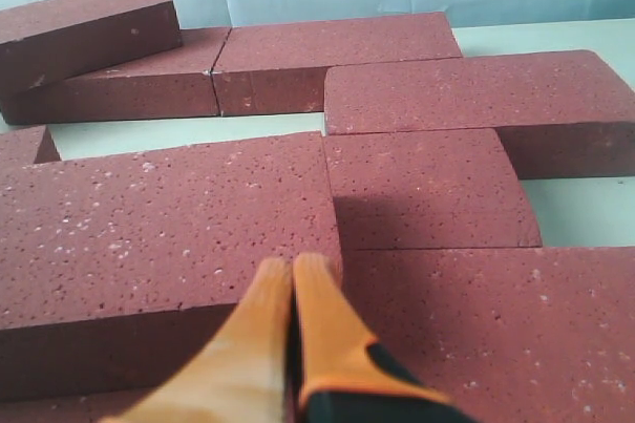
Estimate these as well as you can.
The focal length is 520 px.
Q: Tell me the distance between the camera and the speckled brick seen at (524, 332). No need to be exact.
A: about 24 cm
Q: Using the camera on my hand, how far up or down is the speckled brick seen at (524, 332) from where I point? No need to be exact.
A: down 9 cm
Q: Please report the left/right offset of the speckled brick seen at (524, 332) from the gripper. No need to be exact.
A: right 11 cm
